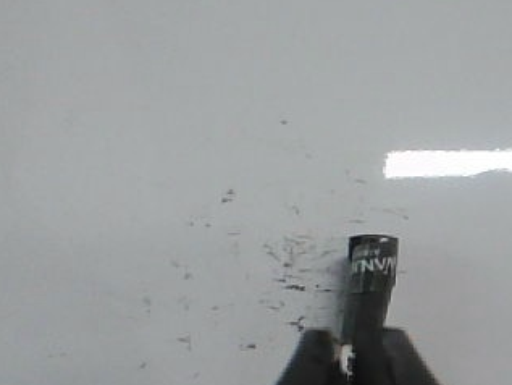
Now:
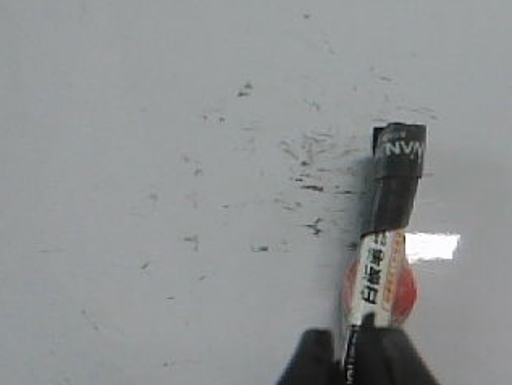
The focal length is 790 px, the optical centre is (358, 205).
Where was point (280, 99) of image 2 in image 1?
[261, 204]
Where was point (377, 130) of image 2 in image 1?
[352, 239]
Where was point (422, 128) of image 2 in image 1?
[394, 241]
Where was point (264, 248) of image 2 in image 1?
[251, 345]
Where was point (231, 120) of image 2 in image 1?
[216, 226]
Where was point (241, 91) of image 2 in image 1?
[224, 197]
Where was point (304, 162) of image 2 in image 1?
[286, 264]
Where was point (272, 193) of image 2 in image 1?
[257, 294]
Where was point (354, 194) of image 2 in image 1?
[333, 293]
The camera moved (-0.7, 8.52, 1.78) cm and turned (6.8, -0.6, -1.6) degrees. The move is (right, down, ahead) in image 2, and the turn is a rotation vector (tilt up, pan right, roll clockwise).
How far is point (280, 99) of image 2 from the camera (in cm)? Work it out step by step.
In image 1: (261, 204)
Lens distortion: small
Without the rotation = (261, 204) rotated by (-6.8, 0.6, 1.6) degrees = (268, 295)
Disparity in y = 295 - 99 = 196 px
Pixels from centre = 295 - 205 = 90 px
Depth = (focal length · move down - pixels from centre · move ahead) / disparity = (790 · 8.52 - 90 · 1.78) / 196 = (6730.8 - 160.2) / 196 = 6570.6 / 196 = 33.5 cm
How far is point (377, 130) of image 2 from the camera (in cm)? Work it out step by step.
In image 1: (352, 239)
Lens distortion: small
Without the rotation = (352, 239) rotated by (-6.8, 0.6, 1.6) degrees = (358, 334)
Disparity in y = 334 - 130 = 204 px
Pixels from centre = 334 - 205 = 129 px
Depth = (focal length · move down - pixels from centre · move ahead) / disparity = (790 · 8.52 - 129 · 1.78) / 204 = (6730.8 - 229.62) / 204 = 6501.18 / 204 = 31.9 cm
